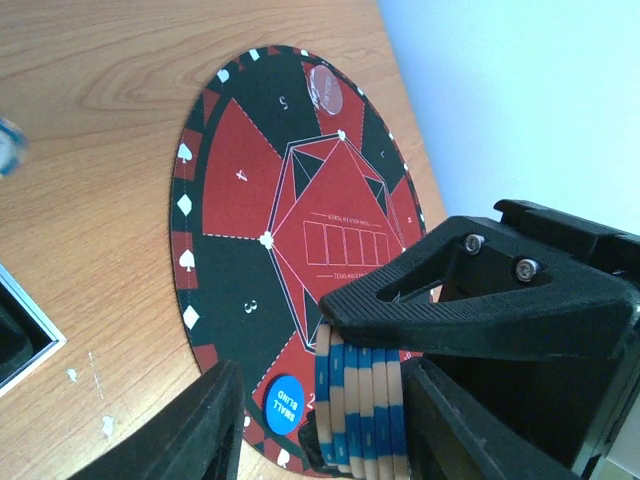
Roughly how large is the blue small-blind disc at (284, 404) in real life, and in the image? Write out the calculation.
True size ≈ 4.8 cm
Edge pixels: (284, 375), (284, 434)
Size in the image = 434 - 375 = 59 px
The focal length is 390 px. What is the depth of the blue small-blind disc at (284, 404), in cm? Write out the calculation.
Depth = focal length × true size / size in the image = 390 × 4.8 / 59 = 31.7 cm
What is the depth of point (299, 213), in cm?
40.3
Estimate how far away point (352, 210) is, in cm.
48.9
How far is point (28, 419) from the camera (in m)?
0.200
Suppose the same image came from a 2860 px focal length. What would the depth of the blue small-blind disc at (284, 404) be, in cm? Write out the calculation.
Depth = focal length × true size / size in the image = 2860 × 4.8 / 59 = 232.7 cm
